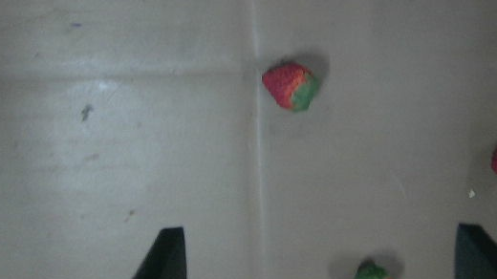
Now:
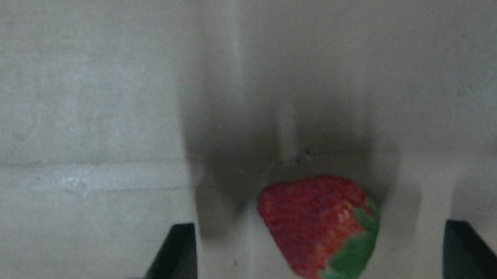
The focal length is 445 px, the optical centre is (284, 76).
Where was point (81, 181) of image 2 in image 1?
[178, 70]
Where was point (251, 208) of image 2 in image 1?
[259, 83]
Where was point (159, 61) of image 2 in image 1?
[217, 12]
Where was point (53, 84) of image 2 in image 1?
[168, 23]
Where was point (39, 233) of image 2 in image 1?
[156, 97]
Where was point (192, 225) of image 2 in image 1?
[231, 90]
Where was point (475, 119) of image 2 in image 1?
[363, 40]
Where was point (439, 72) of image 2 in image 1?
[345, 17]
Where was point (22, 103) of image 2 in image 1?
[153, 32]
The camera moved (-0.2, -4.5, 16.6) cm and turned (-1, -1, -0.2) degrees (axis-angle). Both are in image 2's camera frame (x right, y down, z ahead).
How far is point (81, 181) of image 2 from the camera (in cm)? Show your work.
Match in image 1: (178, 70)
Lens distortion: small
With the camera's turn undone = (178, 70) rotated by (1, 1, 0.2) degrees = (186, 62)
Shift in y = 62 − 181 = -119 px
Pixels from centre = 62 − 76 = -14 px
Depth = (focal length × move down − pixels from centre × move ahead) / shift = (445 × (-4.5) − (-14) × 16.6) / (-119) = (-2002.5 − (-232.4)) / (-119) = -1770.1 / (-119) = 14.9 cm
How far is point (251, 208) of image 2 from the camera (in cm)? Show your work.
Match in image 1: (259, 83)
Lens distortion: small
With the camera's turn undone = (259, 83) rotated by (1, 1, 0.2) degrees = (267, 75)
Shift in y = 75 − 208 = -133 px
Pixels from centre = 75 − 76 = -1 px
Depth = (focal length × move down − pixels from centre × move ahead) / shift = (445 × (-4.5) − (-1) × 16.6) / (-133) = (-2002.5 − (-16.6)) / (-133) = -1985.9 / (-133) = 14.9 cm
